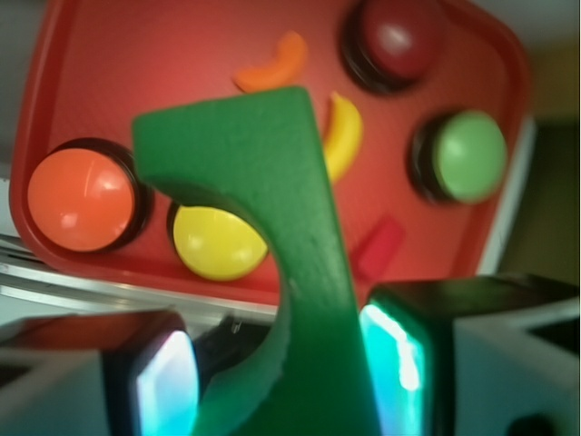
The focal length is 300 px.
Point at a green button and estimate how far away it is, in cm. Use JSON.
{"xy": [470, 145], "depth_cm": 23.6}
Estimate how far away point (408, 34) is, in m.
0.21
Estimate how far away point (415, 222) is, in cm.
27.8
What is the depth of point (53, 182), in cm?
19.0
